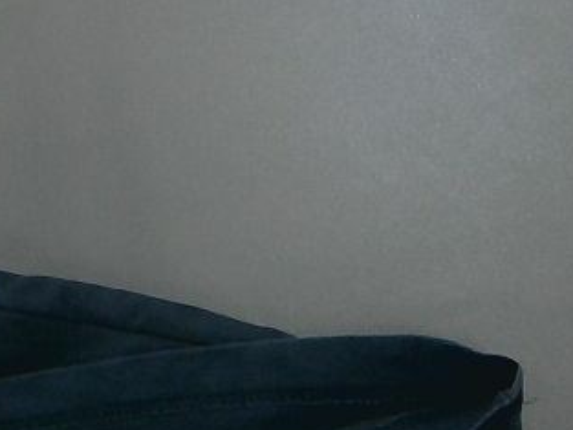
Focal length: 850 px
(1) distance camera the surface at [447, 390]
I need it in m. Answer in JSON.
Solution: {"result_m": 0.301}
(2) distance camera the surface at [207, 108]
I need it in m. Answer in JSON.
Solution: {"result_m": 0.353}
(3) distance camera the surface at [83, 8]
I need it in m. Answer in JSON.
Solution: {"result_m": 0.377}
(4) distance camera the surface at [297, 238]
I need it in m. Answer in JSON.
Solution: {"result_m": 0.330}
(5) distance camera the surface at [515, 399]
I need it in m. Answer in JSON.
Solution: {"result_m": 0.298}
